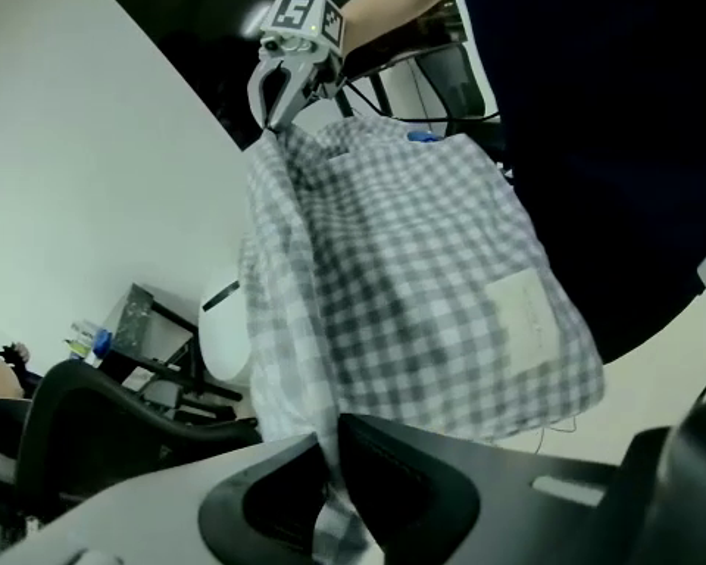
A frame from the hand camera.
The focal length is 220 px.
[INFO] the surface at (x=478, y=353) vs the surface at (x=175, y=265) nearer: The surface at (x=478, y=353)
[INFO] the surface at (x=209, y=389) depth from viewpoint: 100.5cm
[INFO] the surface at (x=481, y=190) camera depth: 21.2cm
